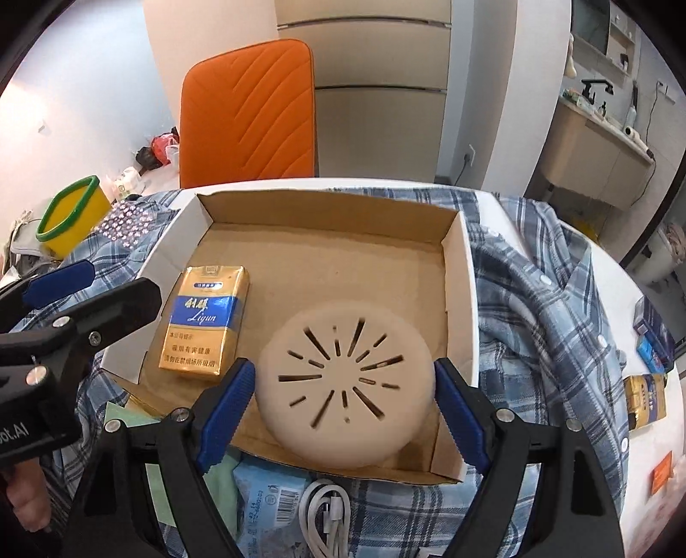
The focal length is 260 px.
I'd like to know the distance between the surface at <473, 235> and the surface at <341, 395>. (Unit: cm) Approx. 19.6 centimeters.
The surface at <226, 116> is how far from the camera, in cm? Approx. 40.6 centimeters.
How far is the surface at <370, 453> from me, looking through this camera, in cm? Approx. 8.3 centimeters.
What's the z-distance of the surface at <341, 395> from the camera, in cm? Approx. 9.6 centimeters.
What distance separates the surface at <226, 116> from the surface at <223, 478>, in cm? Approx. 56.5 centimeters.
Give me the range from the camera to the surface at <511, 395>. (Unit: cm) Approx. 14.1 centimeters.
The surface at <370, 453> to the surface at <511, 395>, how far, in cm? Approx. 12.0 centimeters.
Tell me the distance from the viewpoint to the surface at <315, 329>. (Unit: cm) Approx. 11.4 centimeters.
